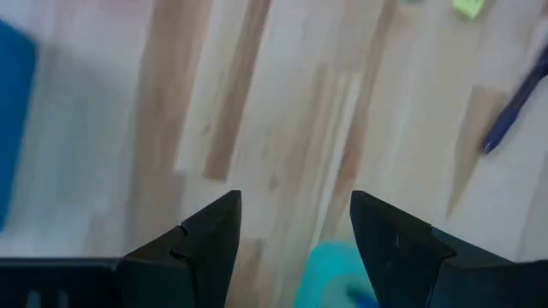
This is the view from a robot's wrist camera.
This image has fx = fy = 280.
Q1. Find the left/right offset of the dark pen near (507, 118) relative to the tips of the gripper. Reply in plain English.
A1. Seen from the wrist camera, the dark pen near (507, 118) is offset from the fingertips by 18.6 cm right.

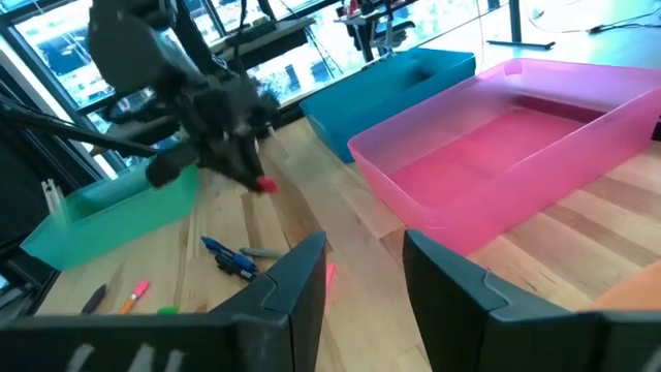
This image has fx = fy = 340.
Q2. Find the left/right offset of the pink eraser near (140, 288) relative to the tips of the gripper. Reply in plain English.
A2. Seen from the wrist camera, the pink eraser near (140, 288) is offset from the fingertips by 25.1 cm left.

